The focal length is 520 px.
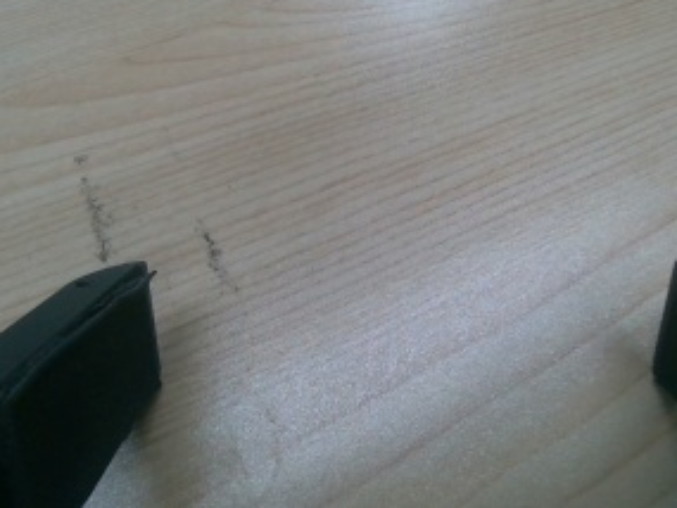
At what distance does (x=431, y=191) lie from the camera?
0.114 metres

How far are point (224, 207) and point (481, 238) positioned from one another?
0.182 ft

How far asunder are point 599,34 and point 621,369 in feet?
0.294

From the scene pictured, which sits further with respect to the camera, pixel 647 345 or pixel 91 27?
pixel 91 27

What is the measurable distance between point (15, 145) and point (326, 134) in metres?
0.074

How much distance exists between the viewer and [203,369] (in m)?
0.098

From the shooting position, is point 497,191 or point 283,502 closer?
point 283,502

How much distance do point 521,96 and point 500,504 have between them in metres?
0.091

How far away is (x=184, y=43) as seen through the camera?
0.136 m

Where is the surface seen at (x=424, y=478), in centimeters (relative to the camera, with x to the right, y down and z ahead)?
(1.5, 3.9, 8.8)

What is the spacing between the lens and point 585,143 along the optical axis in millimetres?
118

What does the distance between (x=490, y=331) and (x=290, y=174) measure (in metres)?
0.055

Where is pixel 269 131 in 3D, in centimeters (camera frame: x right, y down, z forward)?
(-1.6, -2.9, 12.2)

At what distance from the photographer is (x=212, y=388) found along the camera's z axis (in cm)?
9.6

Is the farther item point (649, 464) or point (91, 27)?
point (91, 27)

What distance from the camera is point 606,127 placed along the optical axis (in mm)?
120

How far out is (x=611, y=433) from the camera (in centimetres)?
9.0

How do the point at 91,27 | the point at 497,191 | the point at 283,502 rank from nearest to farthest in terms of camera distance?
1. the point at 283,502
2. the point at 497,191
3. the point at 91,27

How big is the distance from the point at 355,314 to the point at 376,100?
0.055 m

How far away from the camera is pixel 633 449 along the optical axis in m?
0.089

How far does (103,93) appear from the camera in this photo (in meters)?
0.129

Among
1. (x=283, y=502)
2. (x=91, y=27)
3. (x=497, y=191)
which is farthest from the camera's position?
(x=91, y=27)

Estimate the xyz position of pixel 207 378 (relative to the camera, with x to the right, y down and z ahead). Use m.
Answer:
(-0.024, 0.023, 0.097)
